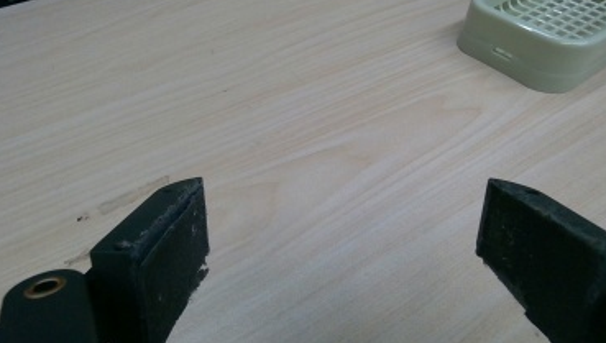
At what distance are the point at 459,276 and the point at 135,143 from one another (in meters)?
0.199

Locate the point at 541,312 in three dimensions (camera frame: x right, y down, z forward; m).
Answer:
(0.052, 0.031, 0.076)

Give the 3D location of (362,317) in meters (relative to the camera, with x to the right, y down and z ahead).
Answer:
(0.025, 0.062, 0.148)

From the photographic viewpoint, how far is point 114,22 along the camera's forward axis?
0.327m

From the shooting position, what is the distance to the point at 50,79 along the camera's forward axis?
0.911ft

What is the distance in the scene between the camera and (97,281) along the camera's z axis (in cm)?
6.4

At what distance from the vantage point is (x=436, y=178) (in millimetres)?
190

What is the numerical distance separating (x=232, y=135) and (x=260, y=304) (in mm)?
108

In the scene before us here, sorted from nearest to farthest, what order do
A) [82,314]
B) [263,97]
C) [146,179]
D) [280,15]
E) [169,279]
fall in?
[82,314]
[169,279]
[146,179]
[263,97]
[280,15]

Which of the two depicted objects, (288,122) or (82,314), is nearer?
(82,314)

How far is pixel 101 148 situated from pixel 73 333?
20.3 cm

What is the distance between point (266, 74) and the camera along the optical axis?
25.9cm

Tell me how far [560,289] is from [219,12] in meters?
0.328

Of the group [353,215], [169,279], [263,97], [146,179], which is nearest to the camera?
[169,279]

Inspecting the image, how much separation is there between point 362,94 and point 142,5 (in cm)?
24.4

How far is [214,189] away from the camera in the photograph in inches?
7.79

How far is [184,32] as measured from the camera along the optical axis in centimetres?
30.5

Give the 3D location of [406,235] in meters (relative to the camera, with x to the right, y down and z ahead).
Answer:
(0.050, 0.031, 0.170)

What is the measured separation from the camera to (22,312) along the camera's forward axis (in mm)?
55

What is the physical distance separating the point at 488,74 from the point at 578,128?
0.065 m

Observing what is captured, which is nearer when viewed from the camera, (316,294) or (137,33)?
(316,294)

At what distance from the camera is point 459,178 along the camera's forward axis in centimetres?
18.8

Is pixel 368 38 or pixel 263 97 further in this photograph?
pixel 368 38
